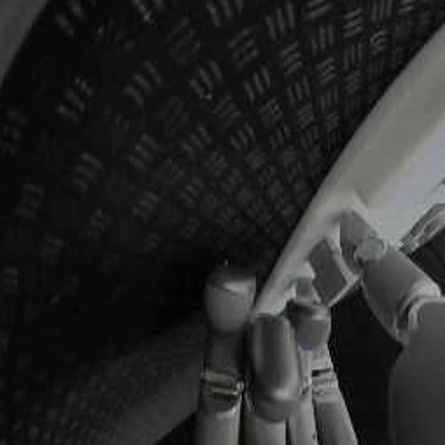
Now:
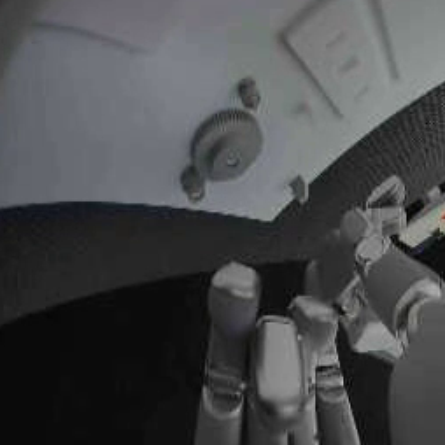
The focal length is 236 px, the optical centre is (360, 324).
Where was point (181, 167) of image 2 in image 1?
[404, 236]
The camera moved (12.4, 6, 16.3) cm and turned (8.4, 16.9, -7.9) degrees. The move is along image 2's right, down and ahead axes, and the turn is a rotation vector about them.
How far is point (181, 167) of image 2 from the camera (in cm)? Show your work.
Match in image 1: (404, 236)
Lens distortion: too large to triangulate
Estimated depth ≈ 14.4 cm
